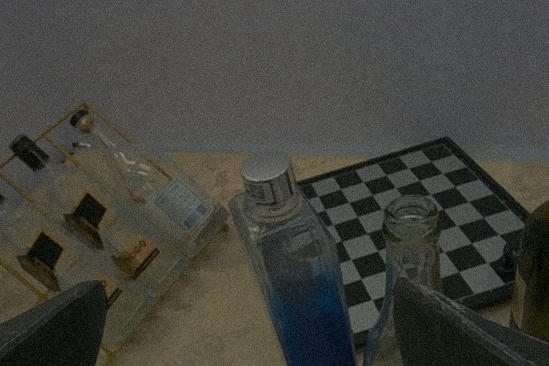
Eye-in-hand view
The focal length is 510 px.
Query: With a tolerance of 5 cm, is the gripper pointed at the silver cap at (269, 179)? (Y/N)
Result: N
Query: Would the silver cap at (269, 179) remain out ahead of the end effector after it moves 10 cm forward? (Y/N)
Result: Y
